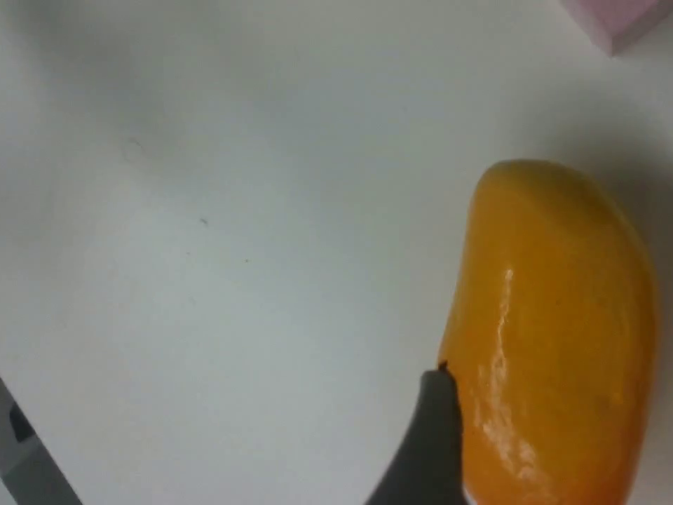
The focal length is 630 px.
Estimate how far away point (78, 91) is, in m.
0.30
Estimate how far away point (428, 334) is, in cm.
25.8
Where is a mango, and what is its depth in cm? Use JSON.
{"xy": [552, 329], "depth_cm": 16.9}
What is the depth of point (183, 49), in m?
0.29
